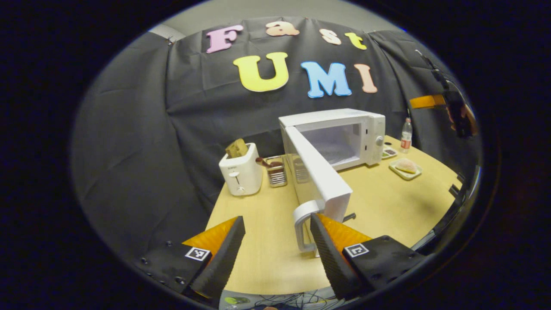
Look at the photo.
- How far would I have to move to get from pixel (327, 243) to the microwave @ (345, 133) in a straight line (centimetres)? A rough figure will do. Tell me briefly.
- It's about 68 centimeters.
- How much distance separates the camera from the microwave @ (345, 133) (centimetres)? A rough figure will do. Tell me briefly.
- It's 64 centimeters away.
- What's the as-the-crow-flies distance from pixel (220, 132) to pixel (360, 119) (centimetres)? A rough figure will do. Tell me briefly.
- Around 77 centimeters.
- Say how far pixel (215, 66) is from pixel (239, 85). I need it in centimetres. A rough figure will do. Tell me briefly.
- Roughly 26 centimeters.
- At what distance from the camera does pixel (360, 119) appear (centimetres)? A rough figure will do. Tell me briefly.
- Maybe 47 centimeters.
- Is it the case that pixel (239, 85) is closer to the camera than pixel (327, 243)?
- nope
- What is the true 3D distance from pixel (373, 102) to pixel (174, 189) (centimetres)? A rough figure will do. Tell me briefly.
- 162 centimeters or so.
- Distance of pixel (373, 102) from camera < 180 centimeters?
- yep
